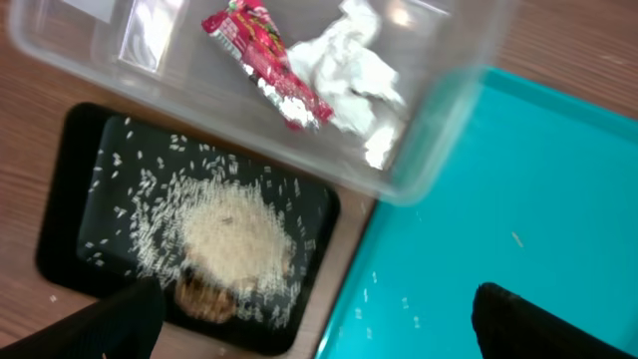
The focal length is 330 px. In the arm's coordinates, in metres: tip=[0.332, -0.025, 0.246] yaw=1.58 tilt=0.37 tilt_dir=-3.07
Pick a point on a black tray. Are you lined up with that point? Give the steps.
Black tray: at (83, 220)
Where the gripper would land: (324, 193)
Offset right in the picture ≈ -0.262 m
Offset up in the picture ≈ -0.037 m
Picture right, in the arm's axes = (cos(yaw), sin(yaw)) = (cos(1.58), sin(1.58)) = (-0.009, 1.000)
Picture up, in the arm's axes = (-sin(yaw), cos(yaw)) = (-1.000, -0.009)
Move = offset right * picture right + offset up * picture up = -0.262 * (-0.009, 1.000) + (-0.037) * (-1.000, -0.009) = (0.039, -0.262) m
Target = tip + move = (0.332, -0.025) + (0.039, -0.262) = (0.371, -0.287) m
Length of the move = sqrt(0.039^2 + (-0.262)^2) = 0.265 m
Lined up (within 0.02 m)? 0.265 >= 0.02, so no
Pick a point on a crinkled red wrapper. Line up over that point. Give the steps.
Crinkled red wrapper: at (242, 28)
Where the gripper would land: (324, 193)
Offset right in the picture ≈ -0.071 m
Offset up in the picture ≈ 0.145 m
Picture right, in the arm's axes = (cos(yaw), sin(yaw)) = (cos(1.58), sin(1.58)) = (-0.009, 1.000)
Picture up, in the arm's axes = (-sin(yaw), cos(yaw)) = (-1.000, -0.009)
Move = offset right * picture right + offset up * picture up = -0.071 * (-0.009, 1.000) + 0.145 * (-1.000, -0.009) = (-0.144, -0.072) m
Target = tip + move = (0.332, -0.025) + (-0.144, -0.072) = (0.188, -0.097) m
Length of the move = sqrt((-0.144)^2 + (-0.072)^2) = 0.161 m
Lined up before moving (within 0.02 m)? 0.161 >= 0.02, so no
